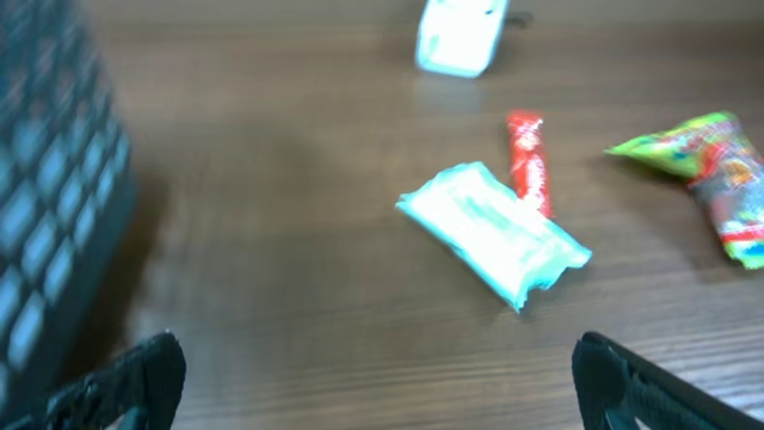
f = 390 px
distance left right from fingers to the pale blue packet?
right: 8.0 cm
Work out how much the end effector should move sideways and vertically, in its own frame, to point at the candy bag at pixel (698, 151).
right: 28.3 cm, then down: 2.6 cm
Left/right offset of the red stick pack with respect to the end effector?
right: 13.3 cm
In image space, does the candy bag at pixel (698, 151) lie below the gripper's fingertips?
no
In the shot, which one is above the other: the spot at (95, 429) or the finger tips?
the finger tips
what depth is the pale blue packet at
approx. 28.0 cm
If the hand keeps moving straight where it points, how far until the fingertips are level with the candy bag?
approx. 26.4 cm
